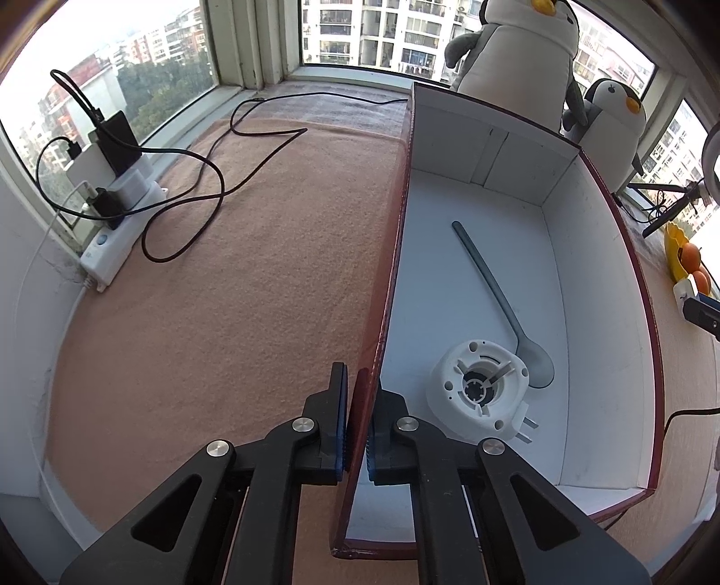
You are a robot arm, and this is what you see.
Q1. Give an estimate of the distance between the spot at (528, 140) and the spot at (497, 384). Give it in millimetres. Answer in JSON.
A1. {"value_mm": 234}

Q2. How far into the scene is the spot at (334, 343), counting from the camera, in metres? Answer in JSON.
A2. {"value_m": 0.190}

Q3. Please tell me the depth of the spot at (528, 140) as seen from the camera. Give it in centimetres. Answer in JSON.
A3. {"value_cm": 20.1}

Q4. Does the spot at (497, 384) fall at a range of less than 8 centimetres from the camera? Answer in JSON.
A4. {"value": false}

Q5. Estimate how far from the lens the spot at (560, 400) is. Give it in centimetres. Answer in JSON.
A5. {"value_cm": 17.5}

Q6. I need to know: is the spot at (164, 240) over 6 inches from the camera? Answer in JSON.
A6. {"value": true}

